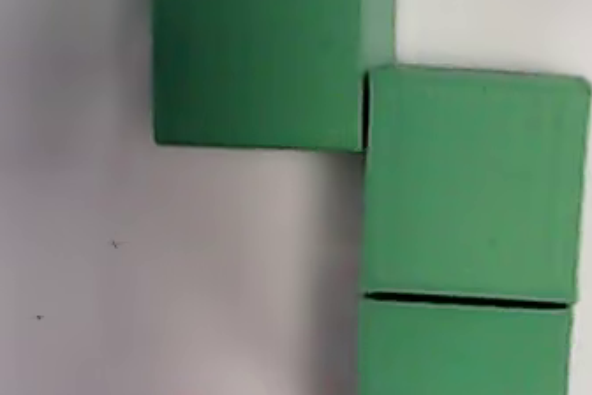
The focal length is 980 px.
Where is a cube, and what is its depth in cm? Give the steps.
Position in the image: (476, 150)
Edges: (468, 295), (481, 74)
Size in the image = √((481 - 468)² + (295 - 74)²) = 221 px
True size ≈ 2.2 cm
Depth = focal length × true size / size in the image = 980 × 2.2 / 221 = 9.8 cm
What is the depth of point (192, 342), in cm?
11.3
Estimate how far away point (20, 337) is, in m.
0.114
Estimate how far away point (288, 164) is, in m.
0.106
